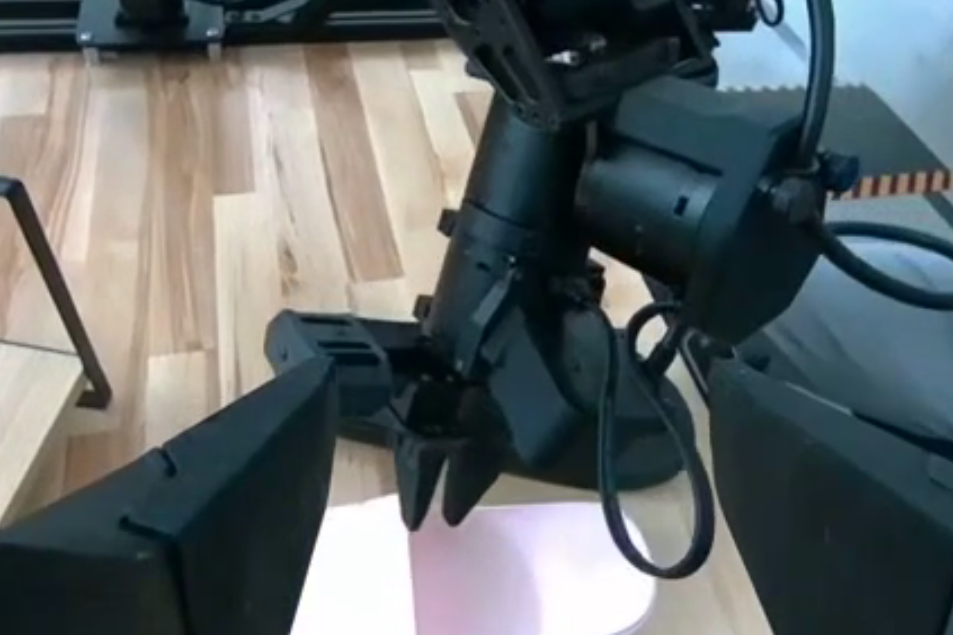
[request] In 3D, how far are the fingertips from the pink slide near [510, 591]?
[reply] Approx. 31.9 centimeters.
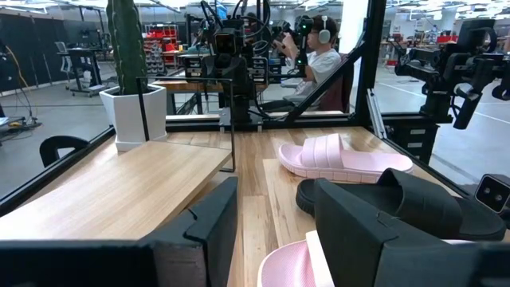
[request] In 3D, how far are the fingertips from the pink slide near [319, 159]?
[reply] Approx. 38.1 centimeters.
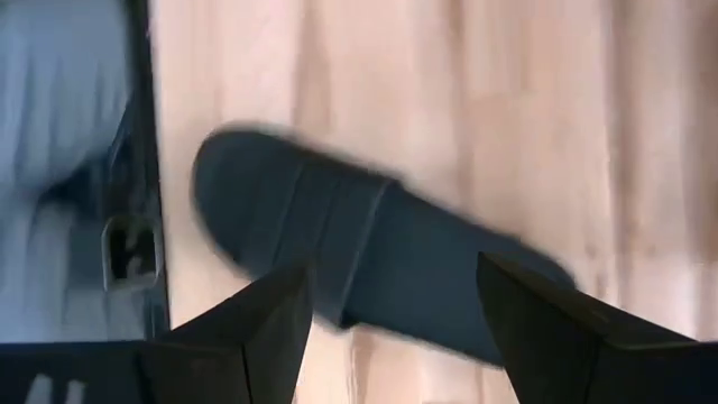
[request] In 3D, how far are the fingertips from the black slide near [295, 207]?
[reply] Approx. 10.3 centimeters.
